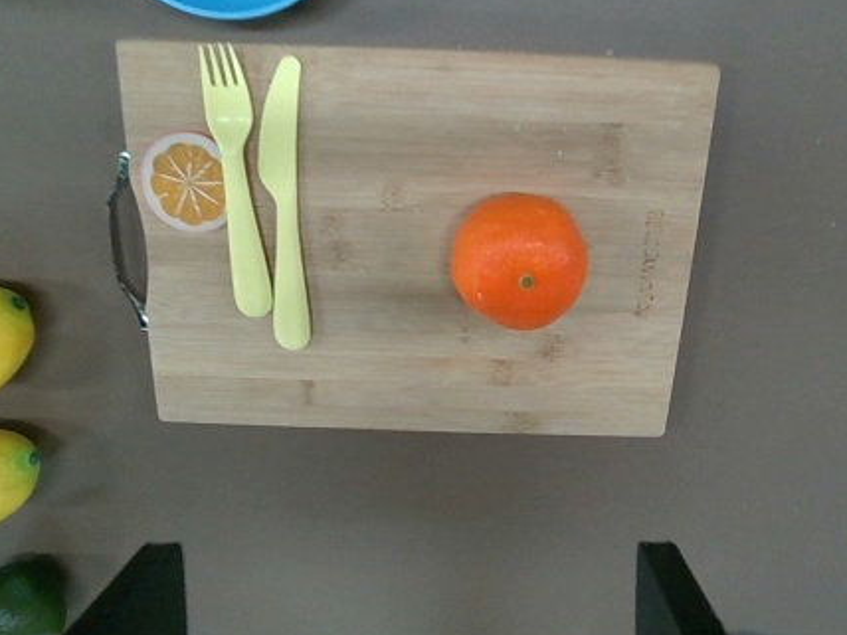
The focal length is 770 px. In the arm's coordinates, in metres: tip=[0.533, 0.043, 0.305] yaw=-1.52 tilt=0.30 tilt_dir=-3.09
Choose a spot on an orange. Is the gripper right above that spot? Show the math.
Orange: pixel (519, 256)
Going straight down, the gripper lands at: (442, 181)
Gap right in the picture: about 0.041 m
Gap up in the picture: about -0.025 m
Picture right, in the arm's axes = (cos(yaw), sin(yaw)) = (cos(-1.52), sin(-1.52)) = (0.051, -0.999)
Picture up, in the arm's axes = (-sin(yaw), cos(yaw)) = (0.999, 0.051)
Move = gap right * picture right + gap up * picture up = 0.041 * (0.051, -0.999) + (-0.025) * (0.999, 0.051) = (-0.023, -0.042) m
New position = tip + move = (0.533, 0.043) + (-0.023, -0.042) = (0.510, 0.001) m
Length of the move = sqrt((-0.023)^2 + (-0.042)^2) = 0.048 m
Lined up (within 0.02 m)? 0.048 >= 0.02, so no
